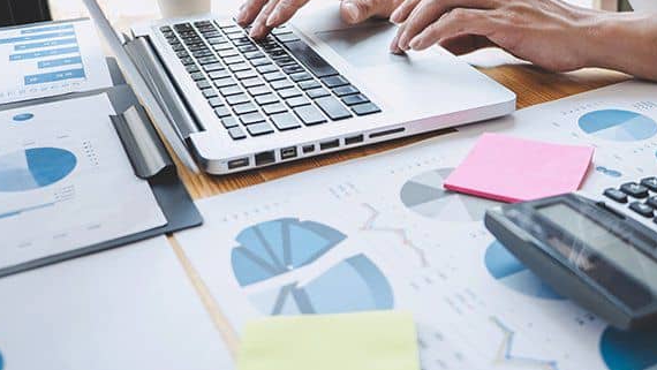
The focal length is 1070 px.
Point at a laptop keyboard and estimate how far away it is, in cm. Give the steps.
Position in the image: (262, 78)
Endpoints: (160, 32), (375, 113)
Span in the image = √((375 - 160)² + (113 - 32)²) = 230 px
Actual span ≈ 14.9 cm
Depth = focal length × actual span / span in the image = 1070 × 14.9 / 230 = 69.3 cm
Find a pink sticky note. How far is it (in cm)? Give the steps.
Position in the image: (520, 168)
Endpoints: (450, 173), (588, 165)
Span in the image = √((588 - 450)² + (173 - 165)²) = 138 px
Actual span ≈ 7.9 cm
Depth = focal length × actual span / span in the image = 1070 × 7.9 / 138 = 61.3 cm
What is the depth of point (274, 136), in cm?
62.1
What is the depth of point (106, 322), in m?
0.478
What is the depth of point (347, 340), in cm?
46.3
